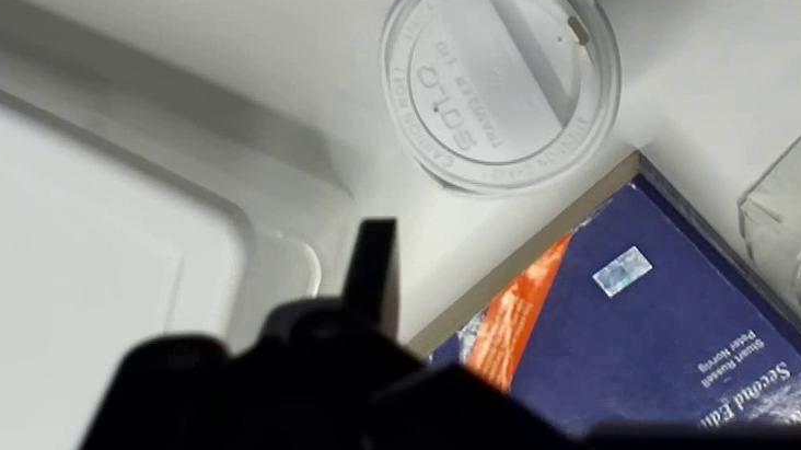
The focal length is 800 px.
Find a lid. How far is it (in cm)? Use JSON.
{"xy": [501, 57], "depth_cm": 27.8}
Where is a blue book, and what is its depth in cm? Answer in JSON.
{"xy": [633, 333], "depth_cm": 36.5}
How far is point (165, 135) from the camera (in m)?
0.445
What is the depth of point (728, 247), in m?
0.387
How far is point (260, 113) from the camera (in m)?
0.432
